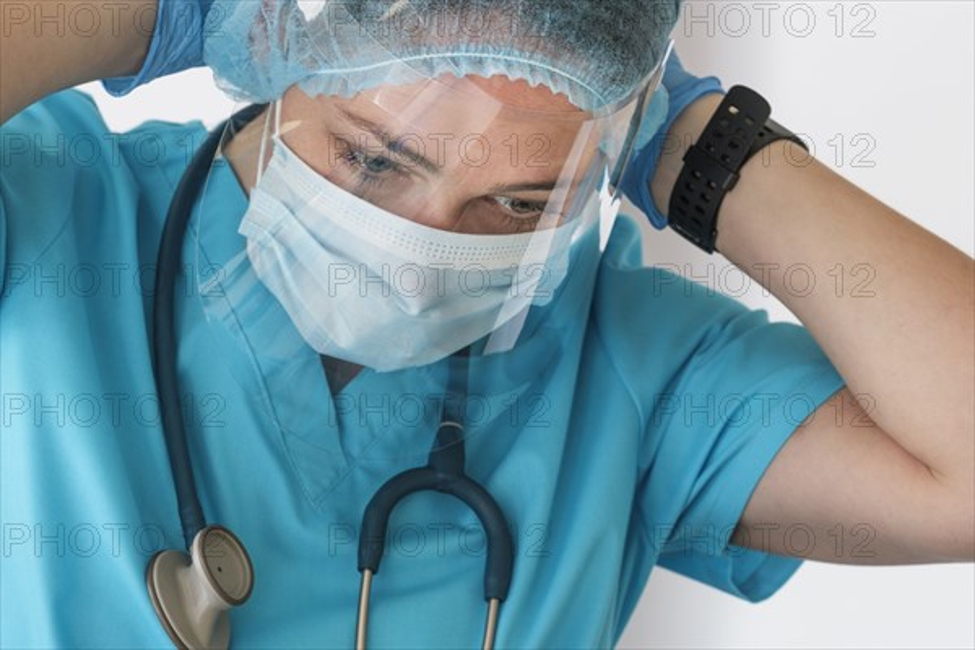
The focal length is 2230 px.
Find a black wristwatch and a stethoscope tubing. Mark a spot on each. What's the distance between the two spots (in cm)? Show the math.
Black wristwatch: at (722, 163), depth ≈ 103.8 cm
Stethoscope tubing: at (169, 325), depth ≈ 97.6 cm
Difference in the image plane ≈ 26.0 cm
Depth difference = 103.8 − 97.6 = 6.2 cm
Distance = √(difference in the image plane² + depth difference²) = √(26.0² + 6.2²) = 26.7 cm
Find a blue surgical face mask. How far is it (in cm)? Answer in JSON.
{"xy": [387, 270], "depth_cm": 94.2}
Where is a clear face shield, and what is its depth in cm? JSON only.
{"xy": [424, 215], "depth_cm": 93.0}
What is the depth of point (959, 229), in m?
1.24
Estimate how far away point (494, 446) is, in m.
1.04
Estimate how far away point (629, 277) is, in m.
1.10
